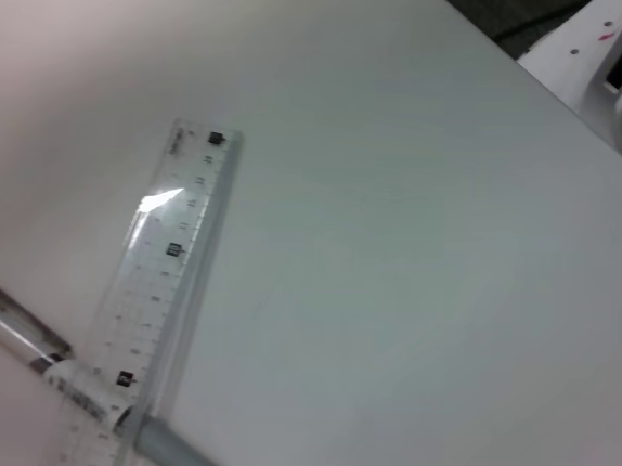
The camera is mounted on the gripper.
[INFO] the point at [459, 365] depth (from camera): 0.235 meters
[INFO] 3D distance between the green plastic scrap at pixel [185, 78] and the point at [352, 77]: not found
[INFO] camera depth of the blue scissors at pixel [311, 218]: no blue scissors visible
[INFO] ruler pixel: [170, 268]
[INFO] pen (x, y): [8, 323]
